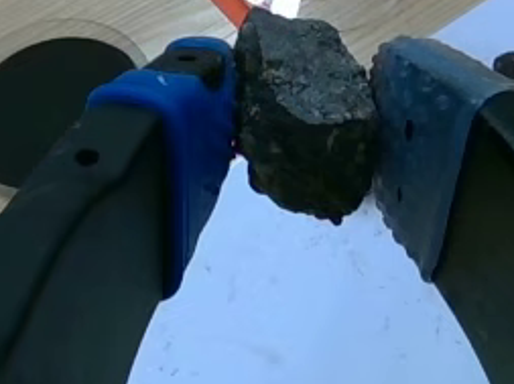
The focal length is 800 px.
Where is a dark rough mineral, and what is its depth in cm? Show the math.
Pixel: (305, 112)
Opposite edges: (238, 115), (376, 115)
Apparent size = 376 - 238 = 138 px
True size ≈ 2.5 cm
Distance = focal length × true size / apparent size = 800 × 2.5 / 138 = 14.5 cm
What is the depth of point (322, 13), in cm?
38.0
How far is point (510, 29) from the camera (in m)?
0.370
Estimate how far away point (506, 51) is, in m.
0.363
